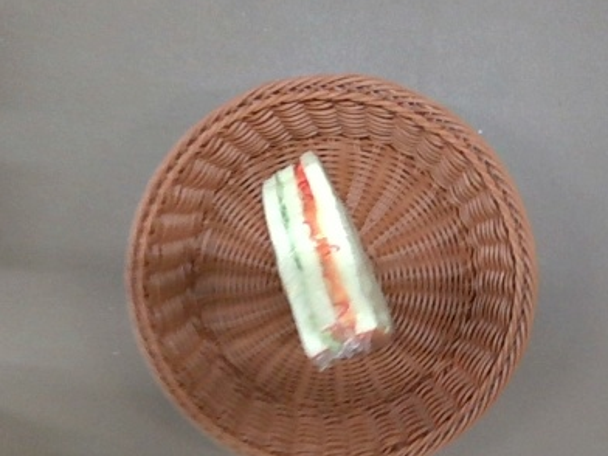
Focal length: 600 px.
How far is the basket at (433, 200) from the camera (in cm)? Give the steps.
Physical size: about 29.0 cm
Opposite edges: (127, 276), (535, 276)
Size in pixels = 535 - 127 = 408 px
Depth = focal length * physical size / size in pixels = 600 * 29.0 / 408 = 42.6 cm
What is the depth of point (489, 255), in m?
0.45
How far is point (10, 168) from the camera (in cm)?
47.2
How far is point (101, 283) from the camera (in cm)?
49.2
